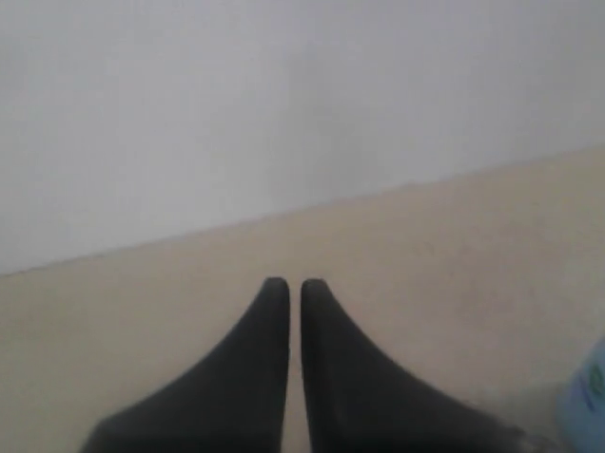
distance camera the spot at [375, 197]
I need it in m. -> 0.60 meters
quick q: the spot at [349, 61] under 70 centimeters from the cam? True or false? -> true
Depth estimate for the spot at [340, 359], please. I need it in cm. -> 8 centimeters
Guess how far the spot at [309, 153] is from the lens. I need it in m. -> 0.52 meters
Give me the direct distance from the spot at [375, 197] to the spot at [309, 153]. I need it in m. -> 0.13 meters
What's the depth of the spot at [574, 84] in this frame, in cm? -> 52 centimeters
